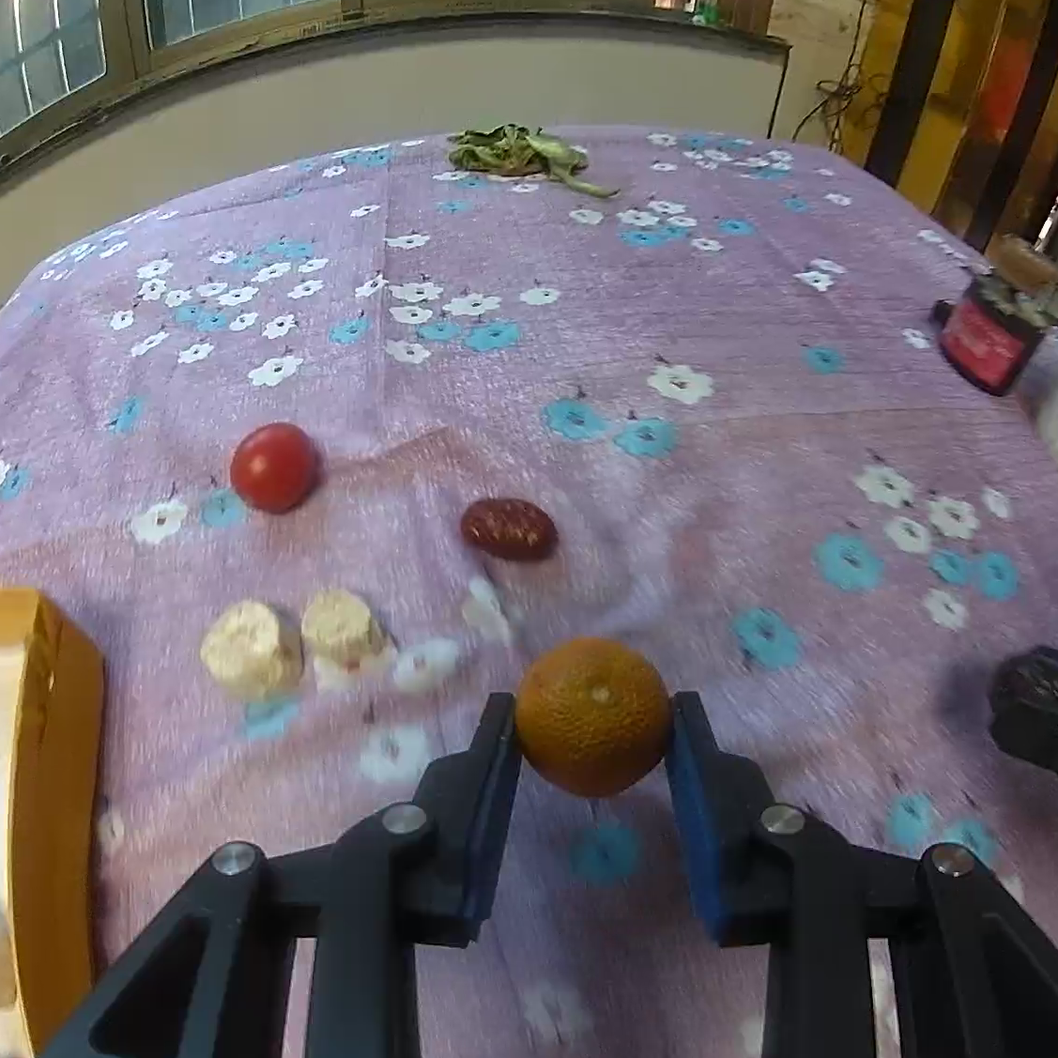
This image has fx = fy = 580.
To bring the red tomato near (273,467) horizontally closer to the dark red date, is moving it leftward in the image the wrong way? yes
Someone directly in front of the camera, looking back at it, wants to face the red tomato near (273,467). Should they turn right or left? right
